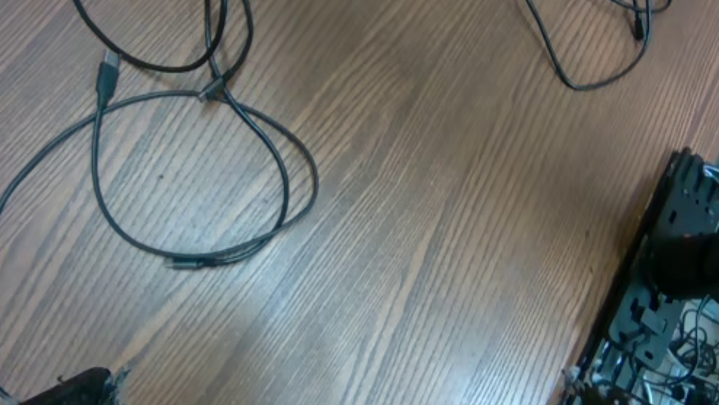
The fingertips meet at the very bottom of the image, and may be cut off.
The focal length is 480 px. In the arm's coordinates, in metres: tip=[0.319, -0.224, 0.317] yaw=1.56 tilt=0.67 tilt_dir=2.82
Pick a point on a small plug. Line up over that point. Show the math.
Small plug: pixel (108, 75)
Where the gripper would land: (259, 335)
Error right in the picture ≈ -0.139 m
Error up in the picture ≈ 0.219 m
Picture right, in the arm's axes = (cos(yaw), sin(yaw)) = (cos(1.56), sin(1.56)) = (0.011, 1.000)
Picture up, in the arm's axes = (-sin(yaw), cos(yaw)) = (-1.000, 0.011)
Move = error right * picture right + error up * picture up = -0.139 * (0.011, 1.000) + 0.219 * (-1.000, 0.011) = (-0.221, -0.137) m
New position = tip + move = (0.319, -0.224) + (-0.221, -0.137) = (0.098, -0.361) m
Length of the move = sqrt((-0.221)^2 + (-0.137)^2) = 0.260 m
Lined up before the move (within 0.02 m)? 0.260 >= 0.02, so no
